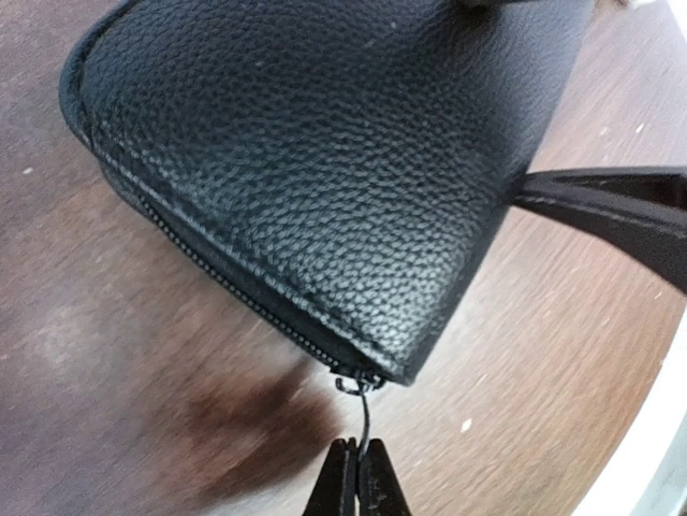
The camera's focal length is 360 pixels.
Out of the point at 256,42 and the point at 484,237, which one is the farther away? the point at 484,237
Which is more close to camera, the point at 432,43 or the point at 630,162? the point at 432,43
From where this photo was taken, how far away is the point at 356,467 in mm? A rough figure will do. 81 mm
